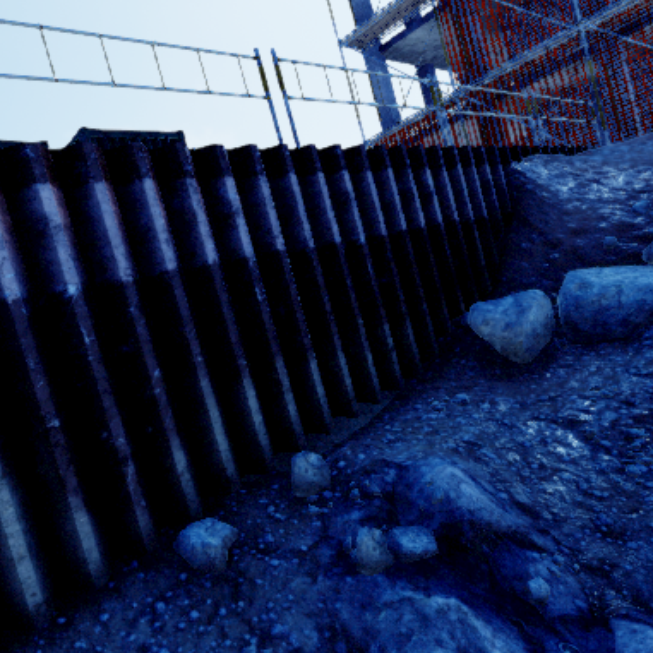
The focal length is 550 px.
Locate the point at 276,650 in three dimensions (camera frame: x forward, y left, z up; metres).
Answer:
(3.64, 0.35, -2.23)

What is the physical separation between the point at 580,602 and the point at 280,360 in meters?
3.36

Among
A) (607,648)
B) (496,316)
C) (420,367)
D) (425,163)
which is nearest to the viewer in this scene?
(607,648)

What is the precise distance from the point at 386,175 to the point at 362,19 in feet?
63.5

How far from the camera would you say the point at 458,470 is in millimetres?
4896

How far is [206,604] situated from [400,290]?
4.95m

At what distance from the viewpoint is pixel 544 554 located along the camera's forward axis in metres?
4.36

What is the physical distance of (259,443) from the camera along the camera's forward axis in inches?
217

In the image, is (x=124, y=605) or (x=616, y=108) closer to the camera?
(x=124, y=605)

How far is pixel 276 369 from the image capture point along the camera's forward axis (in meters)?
5.87

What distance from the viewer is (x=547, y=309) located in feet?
24.8

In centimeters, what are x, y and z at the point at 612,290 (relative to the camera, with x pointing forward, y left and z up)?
(759, -358, 43)

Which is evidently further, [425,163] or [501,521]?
[425,163]

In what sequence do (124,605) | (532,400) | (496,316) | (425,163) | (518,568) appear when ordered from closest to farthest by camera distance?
(124,605)
(518,568)
(532,400)
(496,316)
(425,163)

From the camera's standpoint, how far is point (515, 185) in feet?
35.1

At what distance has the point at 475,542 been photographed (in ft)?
14.5

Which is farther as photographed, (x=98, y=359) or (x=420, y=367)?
(x=420, y=367)

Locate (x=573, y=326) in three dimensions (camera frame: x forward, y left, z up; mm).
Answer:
(7708, -3174, -28)

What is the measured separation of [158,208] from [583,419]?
4.74 m

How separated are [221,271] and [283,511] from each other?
248 centimetres

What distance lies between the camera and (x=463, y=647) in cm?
355

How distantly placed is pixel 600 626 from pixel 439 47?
26186 mm

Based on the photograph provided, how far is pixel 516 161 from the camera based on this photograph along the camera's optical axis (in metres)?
11.4
